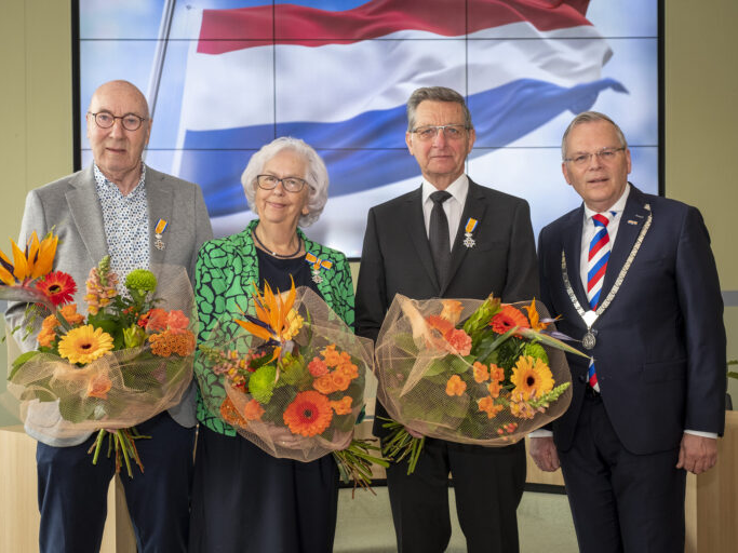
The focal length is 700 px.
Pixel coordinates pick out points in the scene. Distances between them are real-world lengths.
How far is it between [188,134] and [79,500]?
3902 mm

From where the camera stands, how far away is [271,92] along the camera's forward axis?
550 cm

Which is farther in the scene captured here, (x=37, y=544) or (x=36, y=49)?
(x=36, y=49)

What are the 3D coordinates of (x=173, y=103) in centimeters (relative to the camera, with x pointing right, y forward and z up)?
(-154, 546, 136)

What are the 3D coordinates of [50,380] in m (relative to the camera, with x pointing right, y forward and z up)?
(-0.79, 1.71, -0.26)

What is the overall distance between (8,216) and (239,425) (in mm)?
4487

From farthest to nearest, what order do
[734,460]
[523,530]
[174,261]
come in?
[523,530]
[734,460]
[174,261]

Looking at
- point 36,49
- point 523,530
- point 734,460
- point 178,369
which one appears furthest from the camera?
point 36,49

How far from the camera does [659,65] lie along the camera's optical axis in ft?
18.3

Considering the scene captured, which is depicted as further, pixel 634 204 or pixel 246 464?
pixel 634 204

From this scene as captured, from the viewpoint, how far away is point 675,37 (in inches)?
221

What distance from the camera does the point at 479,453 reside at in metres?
2.16

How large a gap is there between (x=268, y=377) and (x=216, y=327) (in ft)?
0.77

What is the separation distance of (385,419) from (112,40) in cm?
446

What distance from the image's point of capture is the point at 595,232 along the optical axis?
95.0 inches

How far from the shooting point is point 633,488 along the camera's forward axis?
7.24ft

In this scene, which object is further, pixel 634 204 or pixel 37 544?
pixel 37 544

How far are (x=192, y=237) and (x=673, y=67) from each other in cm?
473

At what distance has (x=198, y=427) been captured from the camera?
2177 millimetres

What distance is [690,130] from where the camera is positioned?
5.62 metres

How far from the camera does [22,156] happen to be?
543 centimetres

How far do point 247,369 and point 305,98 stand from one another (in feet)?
13.5

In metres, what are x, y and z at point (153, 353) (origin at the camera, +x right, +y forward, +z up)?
(-0.54, 1.76, -0.20)
